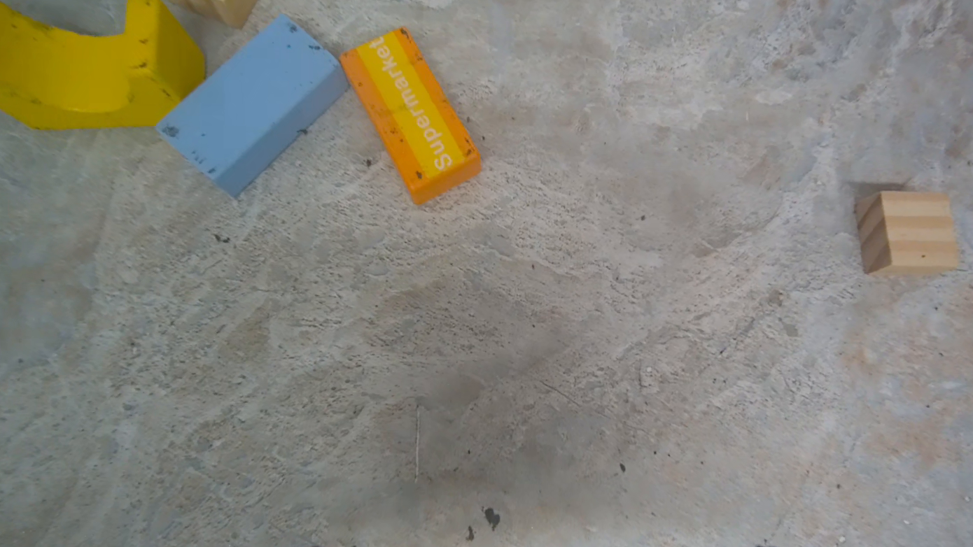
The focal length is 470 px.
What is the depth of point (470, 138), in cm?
17.6
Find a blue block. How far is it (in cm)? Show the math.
Location: (276, 86)
Edges: (194, 163), (318, 44)
Span in the image = √((318 - 194)² + (163 - 44)²) = 172 px
Physical span ≈ 6.0 cm
Distance from the camera = focal length × physical span / span in the image = 470 × 6.0 / 172 = 16.4 cm
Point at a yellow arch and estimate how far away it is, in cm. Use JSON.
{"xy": [66, 80], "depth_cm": 16.5}
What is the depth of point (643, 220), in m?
0.192
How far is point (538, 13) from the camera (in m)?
0.206
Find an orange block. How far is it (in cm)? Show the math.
Location: (426, 138)
Edges: (373, 40), (451, 187)
Span in the image = √((451 - 373)² + (187 - 40)²) = 166 px
Physical span ≈ 6.1 cm
Distance from the camera = focal length × physical span / span in the image = 470 × 6.1 / 166 = 17.3 cm
